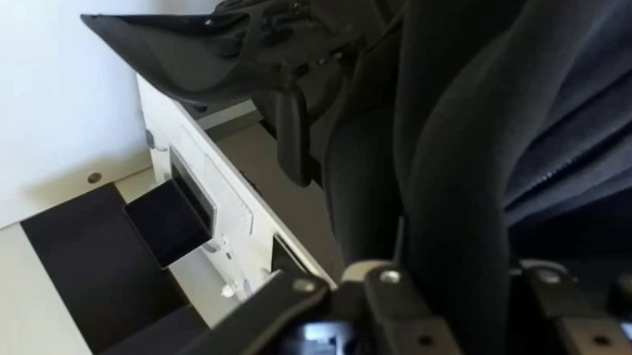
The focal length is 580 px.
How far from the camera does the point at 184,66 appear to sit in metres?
1.26

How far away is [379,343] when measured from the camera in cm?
9.6

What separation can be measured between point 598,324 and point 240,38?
1.44 metres

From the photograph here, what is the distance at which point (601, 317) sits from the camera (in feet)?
0.34

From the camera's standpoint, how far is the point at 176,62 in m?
1.26

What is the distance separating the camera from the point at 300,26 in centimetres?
156.8

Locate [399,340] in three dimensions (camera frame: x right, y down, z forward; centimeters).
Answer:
(1.4, 2.8, 9.7)

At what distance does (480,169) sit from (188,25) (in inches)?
57.41

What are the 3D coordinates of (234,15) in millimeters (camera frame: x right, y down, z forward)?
(-220, -439, 1597)

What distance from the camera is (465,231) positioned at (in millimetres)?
134

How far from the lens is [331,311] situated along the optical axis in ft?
0.41

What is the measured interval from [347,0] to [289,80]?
99.1 cm

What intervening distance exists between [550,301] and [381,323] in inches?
1.63

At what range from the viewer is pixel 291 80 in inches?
52.39

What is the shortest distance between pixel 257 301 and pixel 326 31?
1.48 metres

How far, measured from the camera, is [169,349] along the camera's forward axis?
5.120ft

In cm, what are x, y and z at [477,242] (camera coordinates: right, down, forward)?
(3.8, 1.5, 13.3)

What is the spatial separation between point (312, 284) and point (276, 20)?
149.8cm
